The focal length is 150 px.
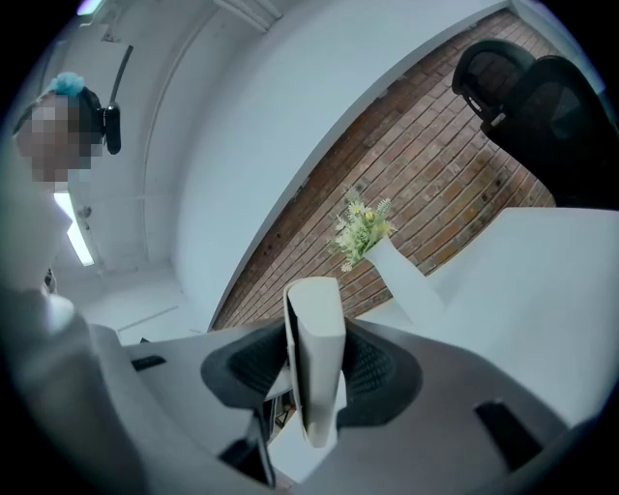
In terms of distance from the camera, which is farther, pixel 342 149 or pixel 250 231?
pixel 250 231

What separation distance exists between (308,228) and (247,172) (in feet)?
1.659

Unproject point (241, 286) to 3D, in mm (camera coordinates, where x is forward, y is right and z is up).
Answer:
(1288, -668, -393)

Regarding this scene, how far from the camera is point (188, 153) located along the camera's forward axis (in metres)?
1.236

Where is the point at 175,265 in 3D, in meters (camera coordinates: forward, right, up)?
(2.227, -2.642, -0.389)

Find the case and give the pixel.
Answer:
(316,338)

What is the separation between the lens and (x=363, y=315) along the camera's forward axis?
23.59 inches

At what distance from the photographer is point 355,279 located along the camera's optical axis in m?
0.729

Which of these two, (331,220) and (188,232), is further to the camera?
(188,232)

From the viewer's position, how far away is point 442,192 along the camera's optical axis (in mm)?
467

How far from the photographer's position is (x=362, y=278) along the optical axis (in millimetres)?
711

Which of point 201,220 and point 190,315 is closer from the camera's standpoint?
point 201,220

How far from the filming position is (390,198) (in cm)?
58.3

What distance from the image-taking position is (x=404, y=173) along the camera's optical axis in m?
0.530

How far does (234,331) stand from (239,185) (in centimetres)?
97.5

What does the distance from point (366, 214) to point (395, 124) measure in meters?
0.581

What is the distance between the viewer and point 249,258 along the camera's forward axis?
3.436ft

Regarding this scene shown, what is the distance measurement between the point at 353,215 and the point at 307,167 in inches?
18.68
